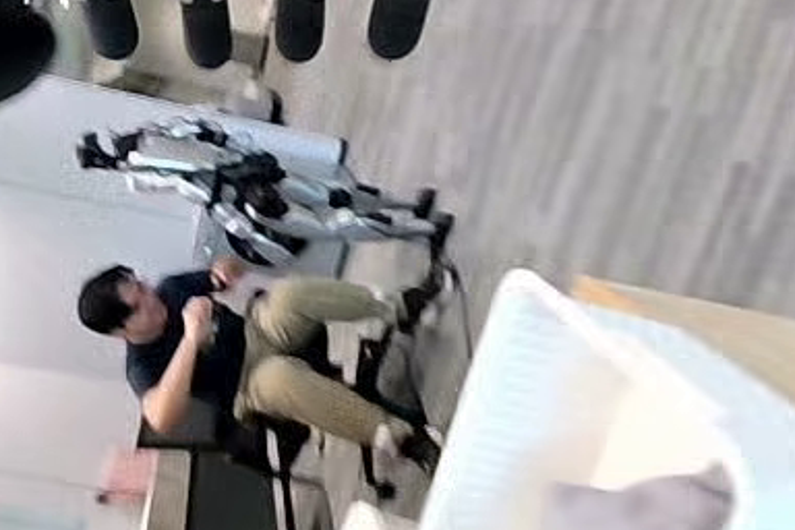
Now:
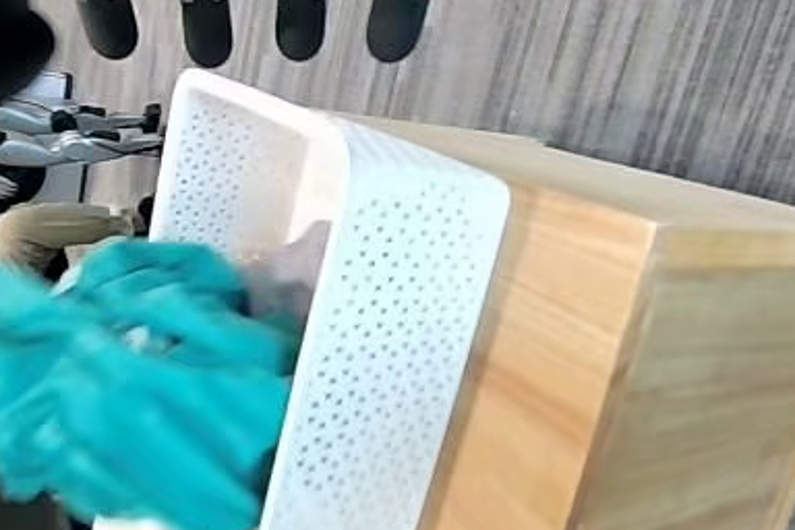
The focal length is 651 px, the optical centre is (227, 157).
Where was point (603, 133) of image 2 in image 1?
out of view
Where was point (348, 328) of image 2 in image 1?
out of view
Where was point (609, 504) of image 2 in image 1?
out of view
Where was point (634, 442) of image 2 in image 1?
out of view
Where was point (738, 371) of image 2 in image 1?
out of view
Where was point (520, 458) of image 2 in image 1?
out of view
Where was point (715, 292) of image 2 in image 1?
out of view
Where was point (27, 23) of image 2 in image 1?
on the gripper
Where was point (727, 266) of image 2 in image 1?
out of view
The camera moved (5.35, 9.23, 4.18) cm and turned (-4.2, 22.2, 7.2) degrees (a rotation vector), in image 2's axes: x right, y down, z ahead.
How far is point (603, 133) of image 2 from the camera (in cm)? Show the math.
In image 1: out of view, so can't triangulate
Depth: about 78.2 cm
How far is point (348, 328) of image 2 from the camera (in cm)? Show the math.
In image 1: out of view, so can't triangulate
Depth: about 31.4 cm
